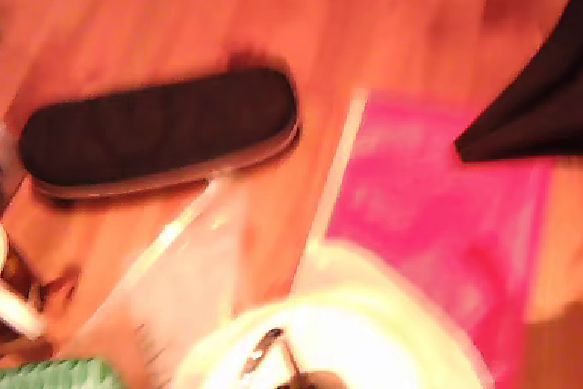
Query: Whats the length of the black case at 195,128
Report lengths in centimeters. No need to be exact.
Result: Around 23 centimeters long.
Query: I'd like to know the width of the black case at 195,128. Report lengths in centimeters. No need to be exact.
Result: Around 9 centimeters, I'd say.
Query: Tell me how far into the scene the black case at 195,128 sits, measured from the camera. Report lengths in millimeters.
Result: Estimated at 541 millimeters.
